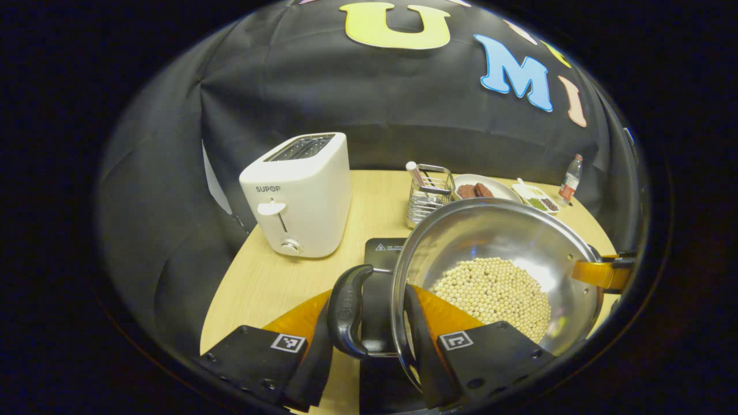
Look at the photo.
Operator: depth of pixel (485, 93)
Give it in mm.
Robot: ~339 mm.
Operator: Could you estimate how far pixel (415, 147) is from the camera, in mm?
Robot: ~468 mm.
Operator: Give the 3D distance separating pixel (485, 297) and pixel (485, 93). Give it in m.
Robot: ~0.560 m.
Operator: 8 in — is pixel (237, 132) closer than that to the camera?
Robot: No.
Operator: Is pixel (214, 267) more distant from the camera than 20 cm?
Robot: Yes.
